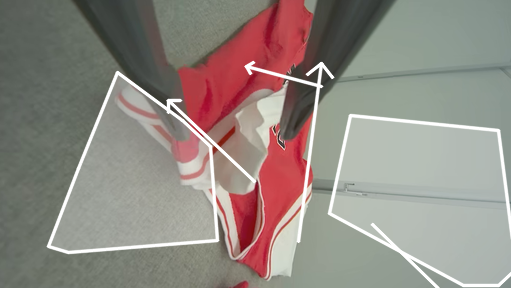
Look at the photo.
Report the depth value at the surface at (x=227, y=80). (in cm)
17.5
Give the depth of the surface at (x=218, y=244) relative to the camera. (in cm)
16.7
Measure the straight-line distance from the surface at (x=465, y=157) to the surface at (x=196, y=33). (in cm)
90.8
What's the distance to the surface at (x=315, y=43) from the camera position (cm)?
7.1
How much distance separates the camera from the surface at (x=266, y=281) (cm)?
23.6
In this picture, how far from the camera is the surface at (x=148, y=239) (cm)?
11.6
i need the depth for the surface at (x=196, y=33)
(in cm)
17.2
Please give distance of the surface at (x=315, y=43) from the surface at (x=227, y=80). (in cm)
11.2
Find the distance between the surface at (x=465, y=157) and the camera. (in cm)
73.9
